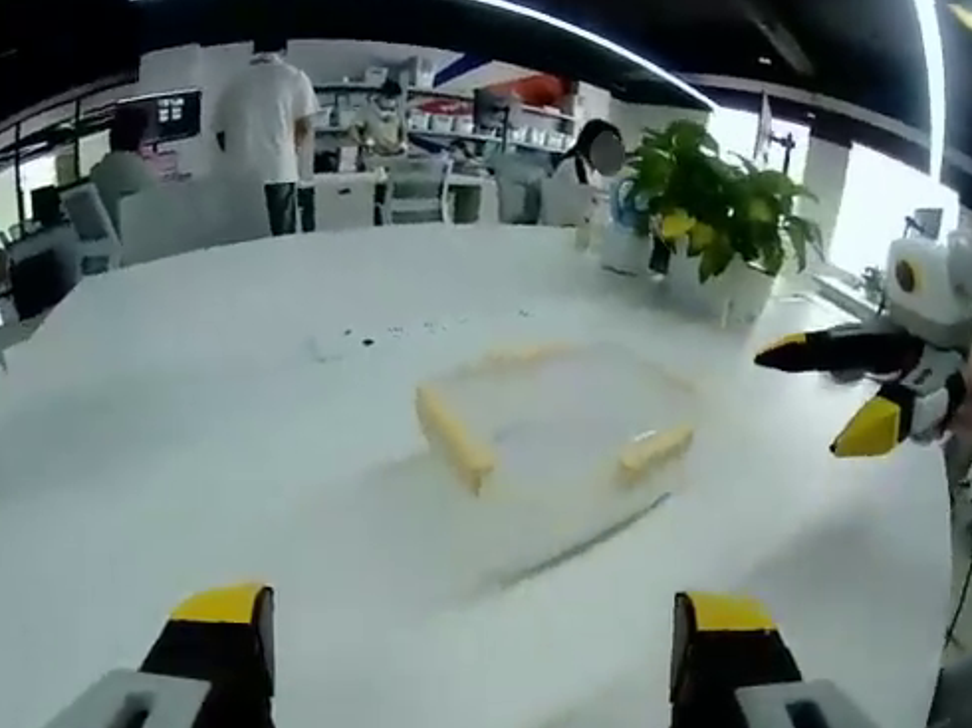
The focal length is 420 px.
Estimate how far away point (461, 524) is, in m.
0.238
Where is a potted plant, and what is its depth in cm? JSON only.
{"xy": [727, 217], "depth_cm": 52.5}
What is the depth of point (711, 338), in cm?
55.9
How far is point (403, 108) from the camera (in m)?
4.911
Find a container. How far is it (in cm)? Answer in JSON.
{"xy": [611, 455], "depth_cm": 19.5}
